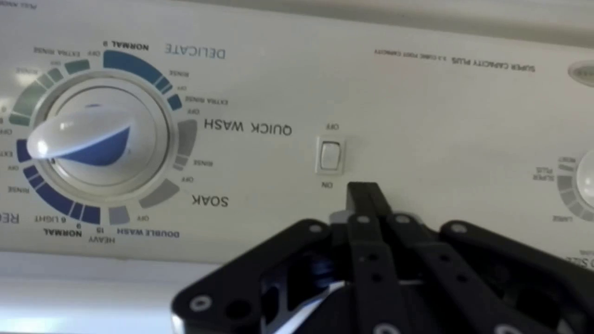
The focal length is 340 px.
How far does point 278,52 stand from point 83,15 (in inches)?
4.16

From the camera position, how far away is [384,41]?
197 millimetres

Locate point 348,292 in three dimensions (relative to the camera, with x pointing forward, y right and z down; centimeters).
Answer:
(9.0, 1.3, 3.3)

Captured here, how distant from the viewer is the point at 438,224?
193 millimetres

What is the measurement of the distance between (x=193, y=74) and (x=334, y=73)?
7.8 centimetres

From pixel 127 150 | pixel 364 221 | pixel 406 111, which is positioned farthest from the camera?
pixel 406 111

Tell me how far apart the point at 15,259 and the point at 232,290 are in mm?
153

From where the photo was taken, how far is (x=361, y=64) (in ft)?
0.636

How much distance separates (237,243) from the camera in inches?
7.32

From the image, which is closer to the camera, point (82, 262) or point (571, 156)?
point (82, 262)

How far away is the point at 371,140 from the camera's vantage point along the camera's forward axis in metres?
0.191

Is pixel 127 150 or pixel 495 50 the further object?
pixel 495 50

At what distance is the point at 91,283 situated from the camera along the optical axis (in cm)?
16.7

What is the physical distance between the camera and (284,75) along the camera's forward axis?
18.9 centimetres

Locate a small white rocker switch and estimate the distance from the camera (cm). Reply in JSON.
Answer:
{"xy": [330, 155], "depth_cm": 18.7}

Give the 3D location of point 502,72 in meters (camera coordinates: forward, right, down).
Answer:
(0.202, 0.120, -0.057)

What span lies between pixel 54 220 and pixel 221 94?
0.361ft

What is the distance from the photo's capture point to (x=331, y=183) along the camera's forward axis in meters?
0.187

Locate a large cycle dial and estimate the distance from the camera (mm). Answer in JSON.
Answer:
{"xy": [99, 137], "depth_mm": 151}
